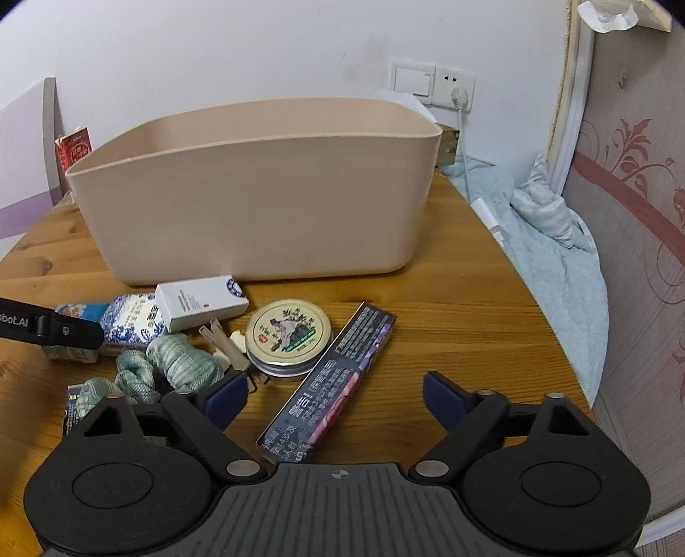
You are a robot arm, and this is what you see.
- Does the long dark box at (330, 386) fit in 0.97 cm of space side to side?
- No.
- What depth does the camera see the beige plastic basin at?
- The depth is 18.9 cm.
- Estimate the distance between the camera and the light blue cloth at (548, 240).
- That's 45.1 cm.
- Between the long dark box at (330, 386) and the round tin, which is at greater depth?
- My answer is the round tin.
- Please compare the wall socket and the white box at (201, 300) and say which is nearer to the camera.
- The closer one is the white box.
